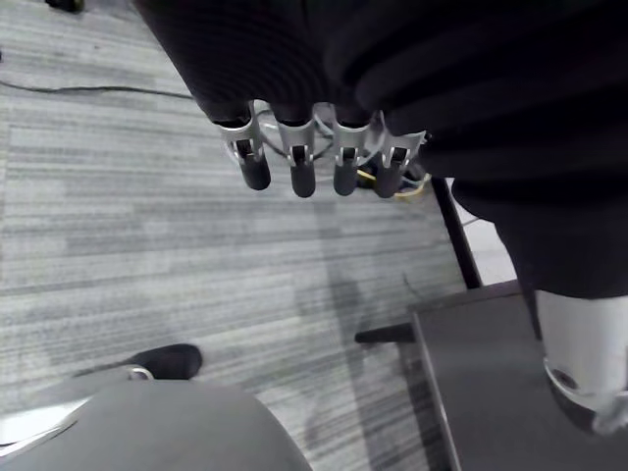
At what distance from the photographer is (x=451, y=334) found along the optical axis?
44.6 centimetres

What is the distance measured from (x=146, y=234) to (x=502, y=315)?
627 mm

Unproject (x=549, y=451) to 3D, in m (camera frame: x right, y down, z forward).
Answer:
(0.273, 0.249, 0.357)

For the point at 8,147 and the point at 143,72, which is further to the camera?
the point at 143,72

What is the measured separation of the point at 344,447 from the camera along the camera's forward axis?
0.623 meters

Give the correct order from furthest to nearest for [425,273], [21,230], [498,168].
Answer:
[425,273] > [21,230] > [498,168]

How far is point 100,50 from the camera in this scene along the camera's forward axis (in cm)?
65.3

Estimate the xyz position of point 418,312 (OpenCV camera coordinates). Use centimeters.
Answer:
(15.6, 11.0, 48.4)

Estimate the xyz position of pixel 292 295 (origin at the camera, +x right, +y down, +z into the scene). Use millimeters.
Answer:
(-67, 116, 675)

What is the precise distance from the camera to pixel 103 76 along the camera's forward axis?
641 mm

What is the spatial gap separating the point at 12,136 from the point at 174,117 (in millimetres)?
287

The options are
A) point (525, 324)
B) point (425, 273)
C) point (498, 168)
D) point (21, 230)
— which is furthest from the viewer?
point (425, 273)

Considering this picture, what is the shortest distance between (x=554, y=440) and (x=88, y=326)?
27.45 inches

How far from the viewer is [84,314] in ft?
1.670

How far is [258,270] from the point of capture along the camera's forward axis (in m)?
0.660

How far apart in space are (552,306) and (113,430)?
8.08 inches

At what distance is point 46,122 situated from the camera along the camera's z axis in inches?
22.40

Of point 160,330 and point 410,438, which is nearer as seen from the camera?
point 160,330

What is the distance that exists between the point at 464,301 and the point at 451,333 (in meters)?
0.052

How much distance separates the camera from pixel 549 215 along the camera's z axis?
60 mm

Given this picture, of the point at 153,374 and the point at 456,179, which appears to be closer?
the point at 456,179

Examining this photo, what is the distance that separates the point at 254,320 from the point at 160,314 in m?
0.176

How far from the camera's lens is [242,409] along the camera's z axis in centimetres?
20.2
